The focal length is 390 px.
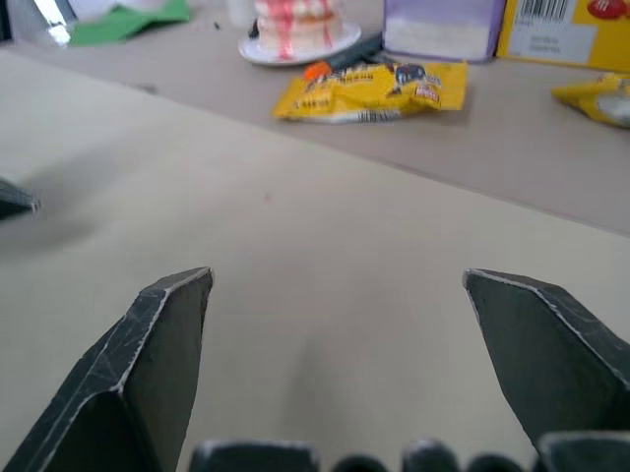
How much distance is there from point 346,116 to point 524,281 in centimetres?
23.1

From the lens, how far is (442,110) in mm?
287

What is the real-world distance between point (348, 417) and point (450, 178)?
0.487 feet

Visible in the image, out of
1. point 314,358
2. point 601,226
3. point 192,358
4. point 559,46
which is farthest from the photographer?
point 559,46

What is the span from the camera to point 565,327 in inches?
2.60

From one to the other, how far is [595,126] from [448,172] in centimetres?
11.4

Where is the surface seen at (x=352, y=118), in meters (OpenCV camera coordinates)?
(0.028, -0.086, 0.288)

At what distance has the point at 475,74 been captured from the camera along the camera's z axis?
330 millimetres

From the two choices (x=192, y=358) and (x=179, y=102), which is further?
(x=179, y=102)

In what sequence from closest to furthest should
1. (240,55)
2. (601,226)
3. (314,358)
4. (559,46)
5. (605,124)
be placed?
(314,358) < (601,226) < (605,124) < (559,46) < (240,55)

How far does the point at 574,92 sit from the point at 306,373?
0.869ft

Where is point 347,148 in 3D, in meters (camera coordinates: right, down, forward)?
(0.022, -0.057, 0.263)

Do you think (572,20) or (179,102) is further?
(179,102)

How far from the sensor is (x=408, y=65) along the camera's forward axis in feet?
0.97

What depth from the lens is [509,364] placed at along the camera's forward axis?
8.4 cm

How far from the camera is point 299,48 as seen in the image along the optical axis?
1.214 feet

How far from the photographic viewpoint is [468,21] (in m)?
0.33

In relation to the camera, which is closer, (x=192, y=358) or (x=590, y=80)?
(x=192, y=358)

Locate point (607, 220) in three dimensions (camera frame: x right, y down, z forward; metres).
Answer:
(0.144, -0.006, 0.188)

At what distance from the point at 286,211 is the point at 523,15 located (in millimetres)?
261

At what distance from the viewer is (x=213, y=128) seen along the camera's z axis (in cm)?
30.6

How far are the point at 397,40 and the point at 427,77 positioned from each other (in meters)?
0.10

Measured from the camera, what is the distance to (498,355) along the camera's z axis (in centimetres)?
8.9
